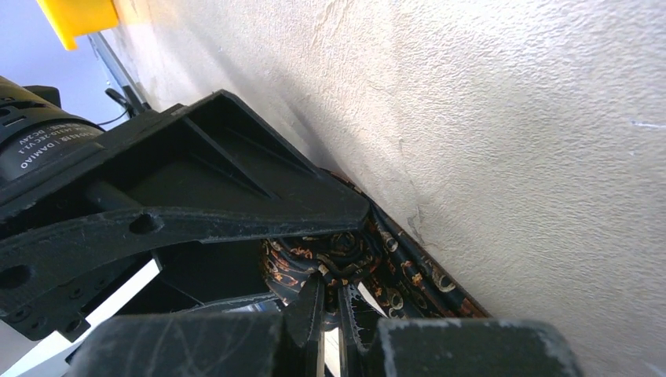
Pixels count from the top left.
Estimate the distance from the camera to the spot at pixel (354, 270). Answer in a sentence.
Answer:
In camera coordinates, the spot at pixel (354, 270) has a depth of 13.8 cm.
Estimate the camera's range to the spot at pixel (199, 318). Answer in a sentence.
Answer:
The spot at pixel (199, 318) appears at a camera distance of 3.3 cm.
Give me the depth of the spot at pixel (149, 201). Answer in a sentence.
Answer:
From where the picture was taken, the spot at pixel (149, 201) is about 11.8 cm away.
